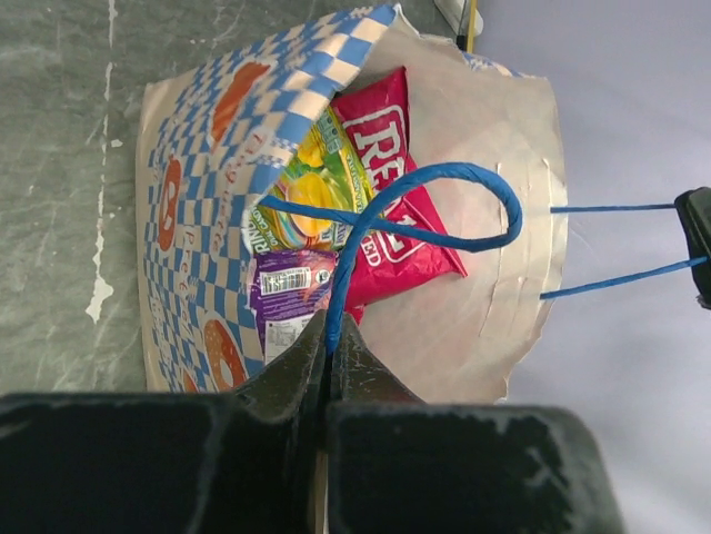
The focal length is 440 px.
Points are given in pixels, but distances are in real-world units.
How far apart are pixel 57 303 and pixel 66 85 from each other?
0.169 meters

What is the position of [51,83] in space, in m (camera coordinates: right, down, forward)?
(-0.226, -0.139, 0.322)

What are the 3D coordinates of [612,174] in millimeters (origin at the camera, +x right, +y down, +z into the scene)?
(408, -151, 680)

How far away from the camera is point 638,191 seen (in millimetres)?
657

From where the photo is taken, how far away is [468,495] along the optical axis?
0.114 ft

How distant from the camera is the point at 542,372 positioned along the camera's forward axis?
748 millimetres

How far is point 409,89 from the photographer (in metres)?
0.312

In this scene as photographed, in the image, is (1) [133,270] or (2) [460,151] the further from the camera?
(1) [133,270]

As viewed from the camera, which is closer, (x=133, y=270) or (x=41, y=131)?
(x=41, y=131)

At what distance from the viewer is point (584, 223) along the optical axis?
0.706 m

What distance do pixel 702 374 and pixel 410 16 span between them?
2.162 ft

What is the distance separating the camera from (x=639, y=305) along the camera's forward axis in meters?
0.655

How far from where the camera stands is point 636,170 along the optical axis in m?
0.659

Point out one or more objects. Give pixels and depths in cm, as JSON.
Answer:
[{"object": "red packet", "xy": [382, 135], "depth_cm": 32.0}]

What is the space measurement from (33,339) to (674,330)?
0.773 metres

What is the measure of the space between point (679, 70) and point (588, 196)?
0.207m

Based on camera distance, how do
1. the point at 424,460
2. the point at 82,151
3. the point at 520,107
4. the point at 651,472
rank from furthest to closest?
1. the point at 651,472
2. the point at 82,151
3. the point at 520,107
4. the point at 424,460

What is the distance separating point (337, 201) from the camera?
304 millimetres
